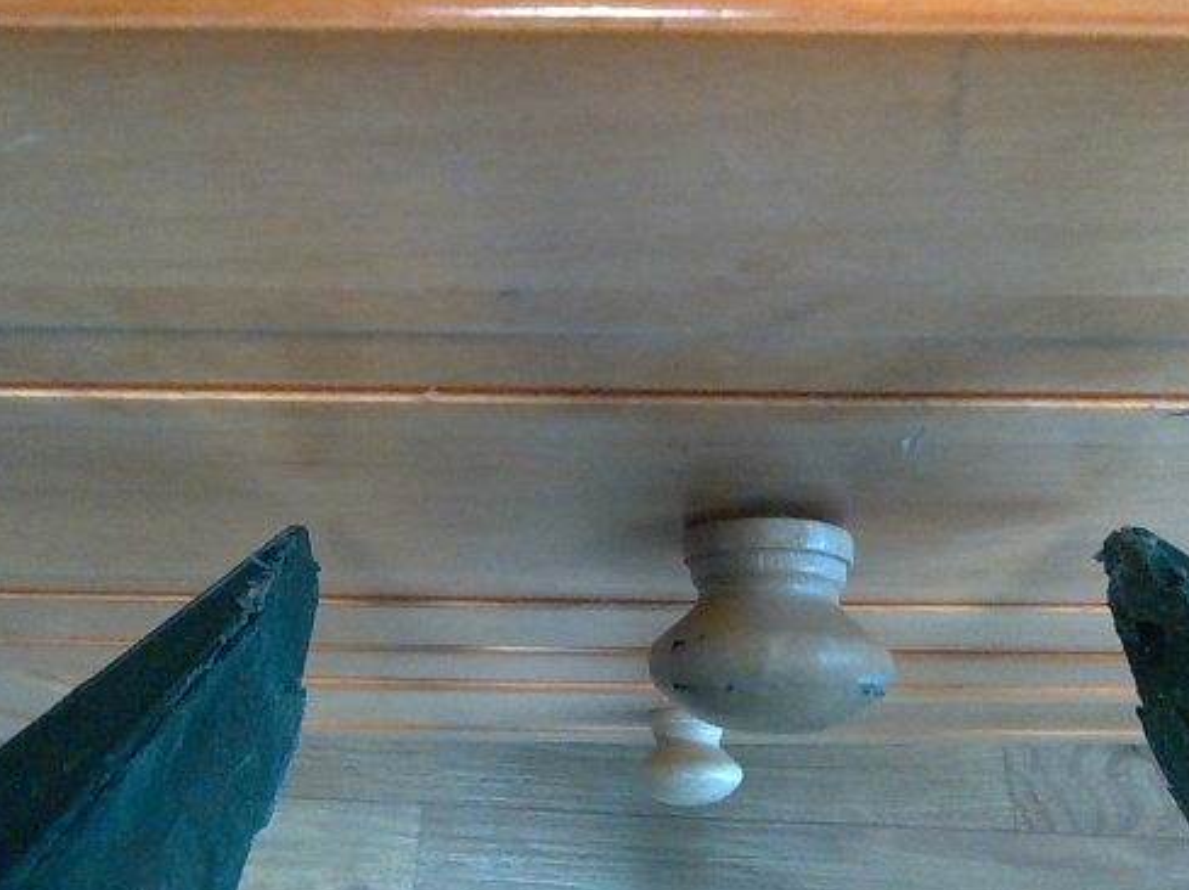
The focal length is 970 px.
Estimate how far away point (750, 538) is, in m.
0.10
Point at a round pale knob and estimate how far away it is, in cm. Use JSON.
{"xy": [686, 772], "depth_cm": 22.2}
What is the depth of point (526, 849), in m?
0.38
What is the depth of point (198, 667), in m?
0.08
